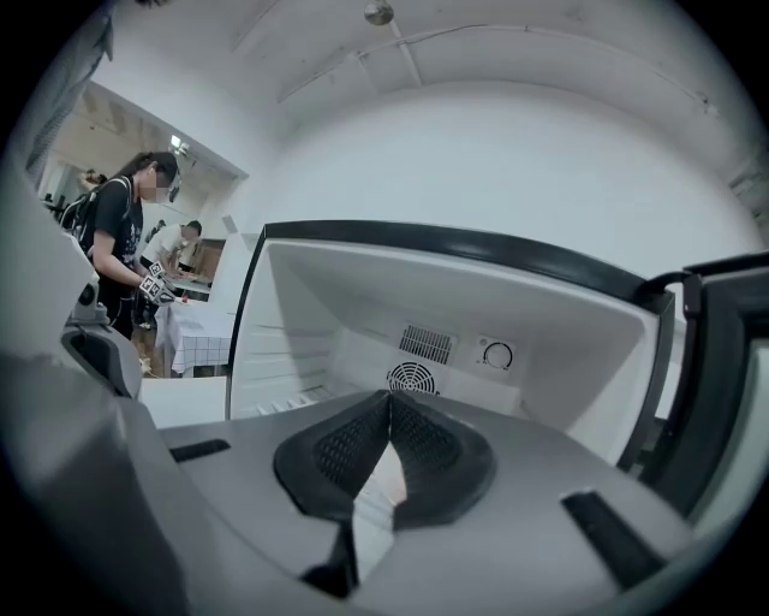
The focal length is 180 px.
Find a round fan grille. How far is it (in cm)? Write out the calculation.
Location: (413, 378)
Edges: (388, 373), (434, 379)
Size in pixels = √((434 − 388)² + (379 − 373)²) = 46 px
Actual size ≈ 8.3 cm
Depth = focal length × actual size ÷ size in pixels = 180 × 8.3 ÷ 46 = 32.5 cm
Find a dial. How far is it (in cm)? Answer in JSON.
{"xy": [498, 355], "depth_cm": 26.0}
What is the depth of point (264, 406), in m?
0.23
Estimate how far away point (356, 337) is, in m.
0.37
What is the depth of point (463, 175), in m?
0.70
